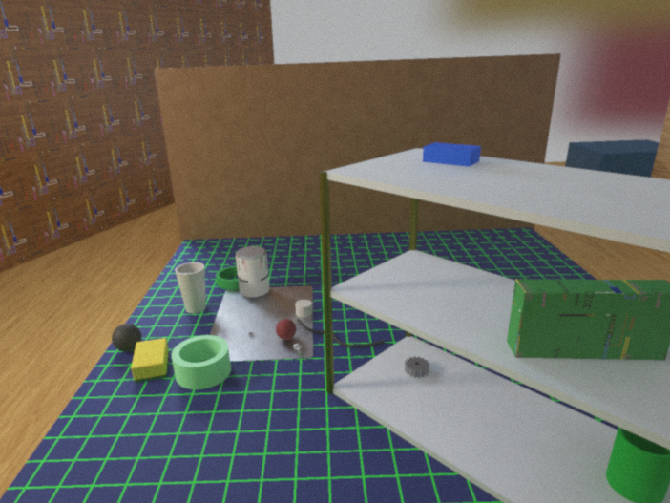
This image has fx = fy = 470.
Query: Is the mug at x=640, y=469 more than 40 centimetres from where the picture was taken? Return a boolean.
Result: true
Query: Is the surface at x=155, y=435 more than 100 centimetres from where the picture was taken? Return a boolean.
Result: false
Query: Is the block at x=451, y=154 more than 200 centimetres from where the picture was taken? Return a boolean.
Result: false
